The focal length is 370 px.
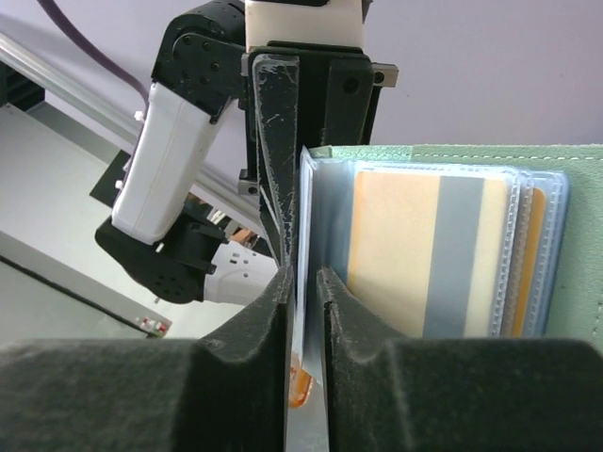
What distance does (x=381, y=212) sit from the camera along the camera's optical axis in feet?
0.382

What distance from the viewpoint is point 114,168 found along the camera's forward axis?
118.4 centimetres

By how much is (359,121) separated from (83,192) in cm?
316.0

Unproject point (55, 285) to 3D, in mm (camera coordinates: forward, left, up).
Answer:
(2674, 1849, -401)

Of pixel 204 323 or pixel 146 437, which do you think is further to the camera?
pixel 204 323

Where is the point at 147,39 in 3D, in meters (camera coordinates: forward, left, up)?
(0.584, 0.256, 0.307)

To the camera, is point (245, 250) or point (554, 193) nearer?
point (554, 193)

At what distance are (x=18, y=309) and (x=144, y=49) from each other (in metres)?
2.697

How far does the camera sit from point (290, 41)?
185 millimetres

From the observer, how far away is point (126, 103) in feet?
2.250

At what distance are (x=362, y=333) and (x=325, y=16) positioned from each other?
16.2 cm

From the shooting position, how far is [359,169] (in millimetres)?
118

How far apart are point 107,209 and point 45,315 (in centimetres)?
86.3

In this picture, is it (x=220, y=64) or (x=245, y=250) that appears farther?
(x=245, y=250)

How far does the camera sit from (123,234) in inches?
15.32

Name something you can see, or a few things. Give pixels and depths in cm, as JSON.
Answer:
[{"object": "green cover", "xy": [584, 245], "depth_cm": 9.9}, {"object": "thin pale credit card", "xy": [303, 202], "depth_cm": 14.0}]

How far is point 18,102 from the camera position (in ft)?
9.434

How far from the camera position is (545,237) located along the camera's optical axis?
10.1 centimetres
